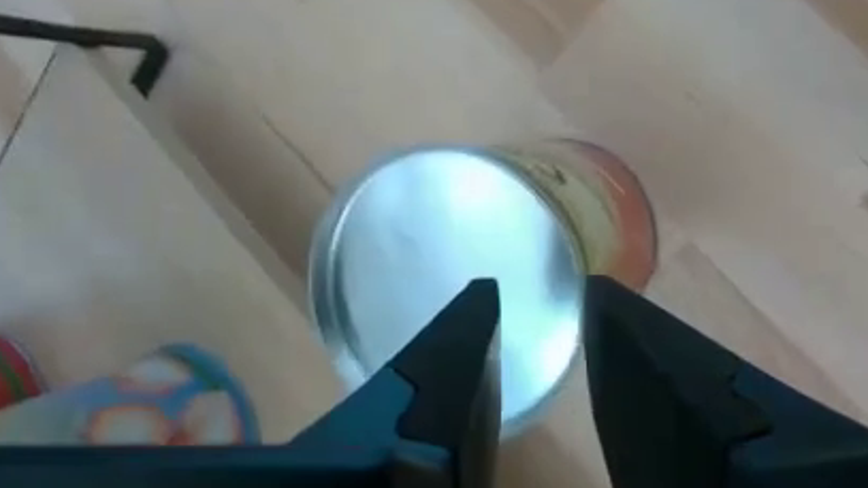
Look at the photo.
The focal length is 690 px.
Suppose the can at column 171, row 403 slid a tiny bit right within the picture. Would its on-screen distance from the lid at column 446, row 222 grow? No.
If the can at column 171, row 403 were knocked straight sideways toward the closer of the photo's left and right edges, which edge would it head for, right or left? Left.
If paint floods the photo upward from the bottom, does the can at column 171, row 403 stay clear of it longer than the lid at column 446, row 222? No.
If the two objects were actually the same size, which would look smaller in the image, the can at column 171, row 403 or the lid at column 446, row 222? The can.
